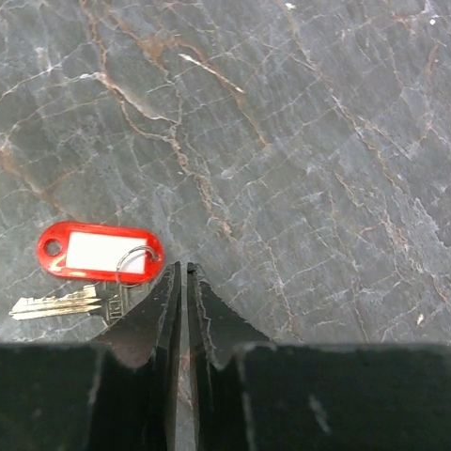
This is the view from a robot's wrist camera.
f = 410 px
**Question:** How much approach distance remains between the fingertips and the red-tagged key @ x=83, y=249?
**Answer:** Around 0.011 metres forward.

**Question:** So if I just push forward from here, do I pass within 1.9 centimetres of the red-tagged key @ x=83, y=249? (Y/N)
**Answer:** N

